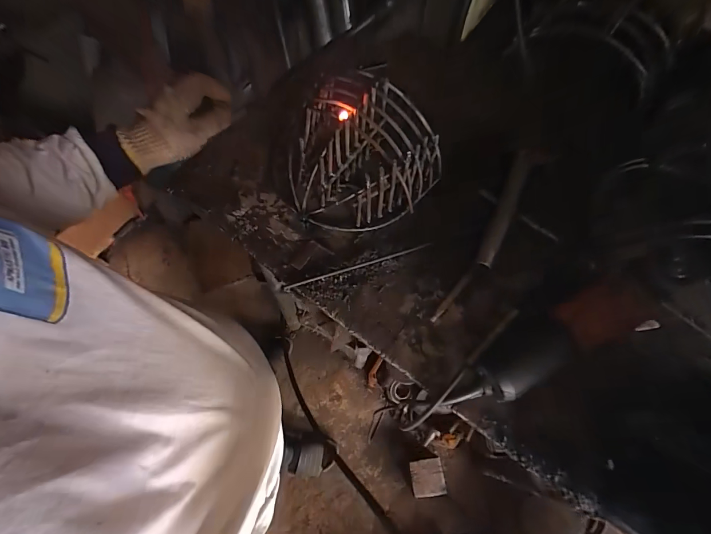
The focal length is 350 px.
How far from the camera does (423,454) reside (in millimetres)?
1145

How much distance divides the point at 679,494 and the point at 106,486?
52.3 cm

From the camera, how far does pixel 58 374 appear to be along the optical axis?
0.665 feet

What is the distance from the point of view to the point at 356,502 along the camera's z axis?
43.26 inches

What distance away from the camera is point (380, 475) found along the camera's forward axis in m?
1.135

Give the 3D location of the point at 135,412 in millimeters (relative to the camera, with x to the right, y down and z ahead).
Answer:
(-144, 95, 228)

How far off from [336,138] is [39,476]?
38.7 centimetres

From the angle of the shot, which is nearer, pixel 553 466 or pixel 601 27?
pixel 553 466

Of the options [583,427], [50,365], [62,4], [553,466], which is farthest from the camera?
[62,4]

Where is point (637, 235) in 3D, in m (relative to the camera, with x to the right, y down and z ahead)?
(0.358, -0.040, 0.439)

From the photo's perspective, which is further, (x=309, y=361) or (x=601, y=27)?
(x=309, y=361)

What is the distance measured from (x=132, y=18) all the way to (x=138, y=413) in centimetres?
104.4

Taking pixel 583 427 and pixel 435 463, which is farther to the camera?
pixel 435 463

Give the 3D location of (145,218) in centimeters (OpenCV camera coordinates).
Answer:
(-80.0, -18.7, 132.1)

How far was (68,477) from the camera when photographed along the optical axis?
17.2 centimetres

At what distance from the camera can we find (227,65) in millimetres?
1014

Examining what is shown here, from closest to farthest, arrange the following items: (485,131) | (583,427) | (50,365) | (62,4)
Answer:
(50,365)
(583,427)
(485,131)
(62,4)

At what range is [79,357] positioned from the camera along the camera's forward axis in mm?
217

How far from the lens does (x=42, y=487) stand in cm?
15.9

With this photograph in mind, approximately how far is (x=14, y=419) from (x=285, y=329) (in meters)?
1.116

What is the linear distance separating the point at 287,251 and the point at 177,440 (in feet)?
0.867

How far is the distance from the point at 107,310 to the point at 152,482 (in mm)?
121

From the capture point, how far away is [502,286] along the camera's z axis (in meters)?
0.465
